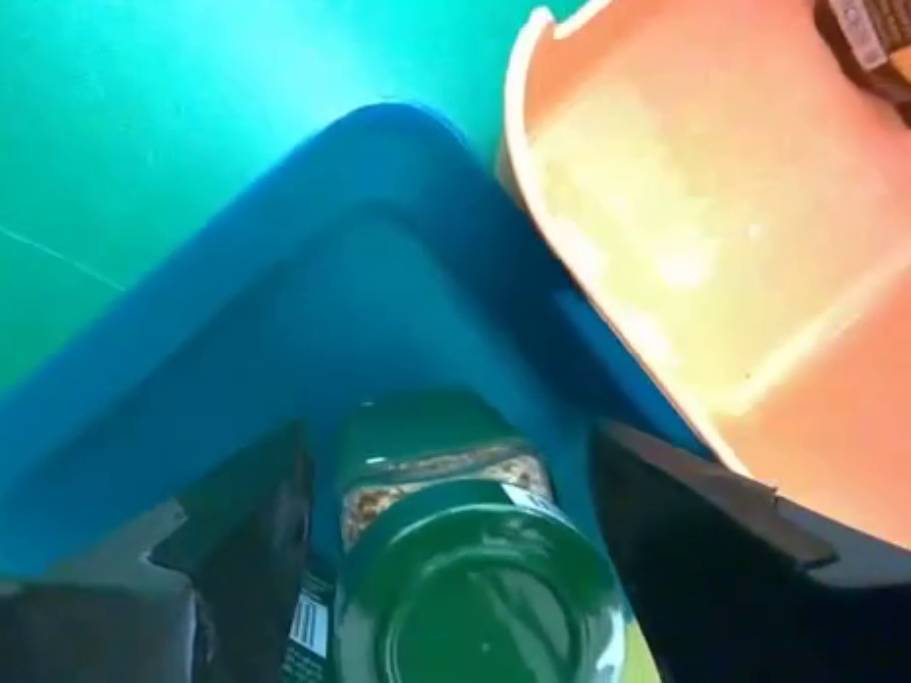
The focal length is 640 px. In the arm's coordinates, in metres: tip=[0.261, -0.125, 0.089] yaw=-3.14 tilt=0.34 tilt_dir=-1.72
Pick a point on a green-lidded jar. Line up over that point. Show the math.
Green-lidded jar: pixel (478, 577)
Spot straight below the gripper: (411, 382)
Error right in the image ≈ 0.002 m
Error up in the image ≈ -0.019 m
Image right, in the arm's axes = (cos(yaw), sin(yaw)) = (cos(-3.14), sin(-3.14)) = (-1.000, -0.002)
Image up, in the arm's axes = (-sin(yaw), cos(yaw)) = (0.002, -1.000)
Move = error right × image right + error up × image up = 0.002 × (-1.000, -0.002) + (-0.019) × (0.002, -1.000) = (-0.002, 0.019) m
Goal = tip + move = (0.261, -0.125) + (-0.002, 0.019) = (0.259, -0.106) m
Distance to move = √((-0.002)² + 0.019²) = 0.019 m
Already lined up (within 0.02 m)? 0.019 < 0.02, so yes
